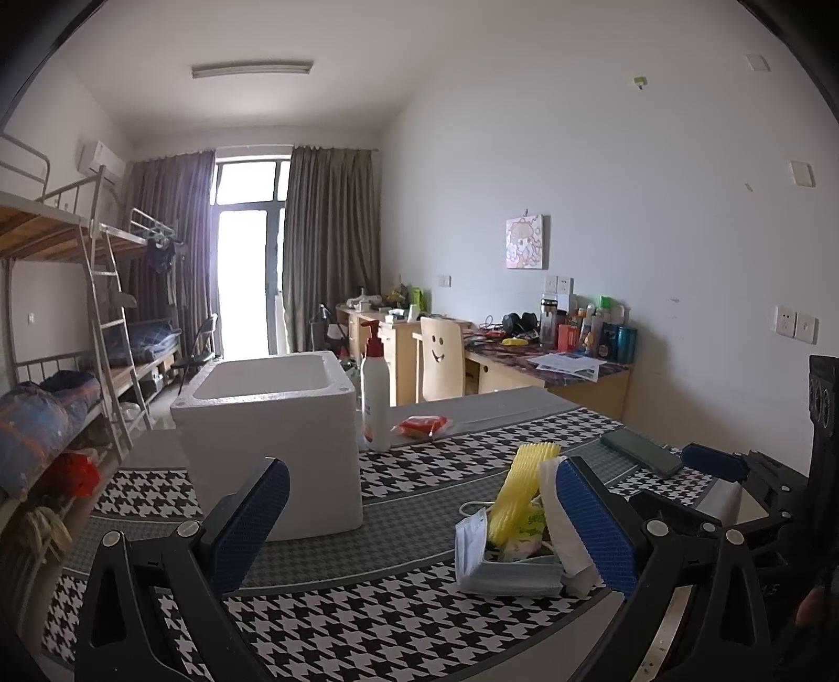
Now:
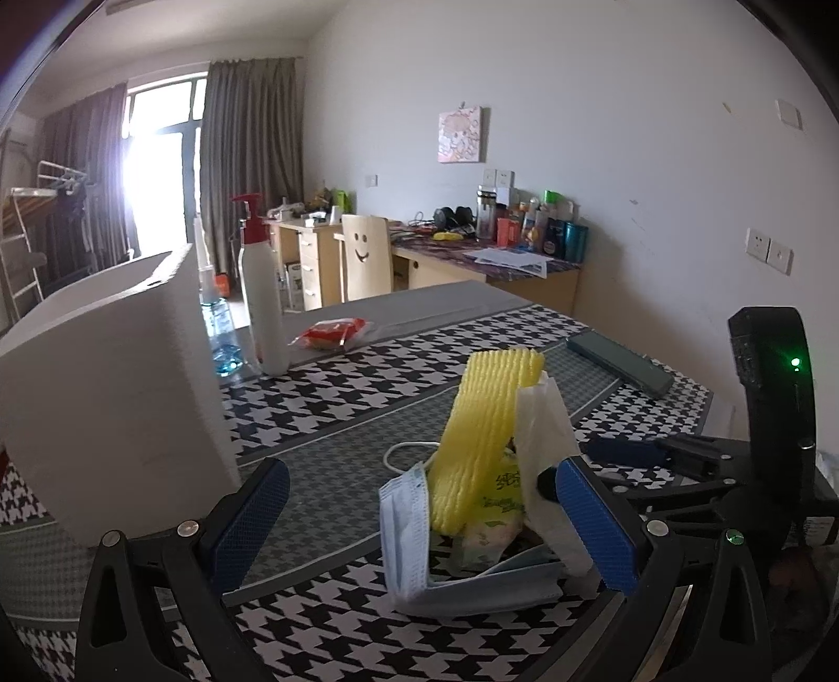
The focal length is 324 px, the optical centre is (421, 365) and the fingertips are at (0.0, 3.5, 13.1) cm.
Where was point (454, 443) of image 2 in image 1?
[504, 496]
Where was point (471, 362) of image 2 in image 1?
[518, 451]
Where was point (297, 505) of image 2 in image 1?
[399, 531]
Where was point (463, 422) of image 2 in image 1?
[511, 484]
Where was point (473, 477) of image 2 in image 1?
[513, 511]
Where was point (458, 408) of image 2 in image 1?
[509, 478]
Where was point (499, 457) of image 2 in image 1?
[530, 504]
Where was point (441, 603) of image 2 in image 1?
[483, 579]
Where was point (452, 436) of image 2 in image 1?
[503, 493]
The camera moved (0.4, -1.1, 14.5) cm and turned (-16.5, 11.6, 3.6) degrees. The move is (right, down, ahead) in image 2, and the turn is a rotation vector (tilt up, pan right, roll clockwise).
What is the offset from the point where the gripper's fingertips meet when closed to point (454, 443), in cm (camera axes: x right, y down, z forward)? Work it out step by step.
Same point in image 1: (504, 496)
Lens distortion: too large to triangulate
Depth ≈ 17.7 cm
Right of the camera = (x − centre x) × depth / focal length = (454 − 421) × 17.7 / 324 = 1.8 cm
Down from the camera = (y − centre y) × depth / focal length = (443 − 365) × 17.7 / 324 = 4.3 cm
Offset = (right, down, depth) − fingertips = (1.8, 4.3, 17.7) − (0.0, 3.5, 13.1) = (1.8, 0.8, 4.6) cm
Between the fingers? no
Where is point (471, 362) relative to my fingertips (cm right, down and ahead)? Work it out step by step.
Same point in image 1: (518, 451)
Lens distortion: too large to triangulate
Depth ≈ 21.1 cm
Right of the camera = (x − centre x) × depth / focal length = (471 − 421) × 21.1 / 324 = 3.3 cm
Down from the camera = (y − centre y) × depth / focal length = (362 − 365) × 21.1 / 324 = -0.2 cm
Offset = (right, down, depth) − fingertips = (3.3, -0.2, 21.1) − (0.0, 3.5, 13.1) = (3.3, -3.7, 8.0) cm
Between the fingers? no
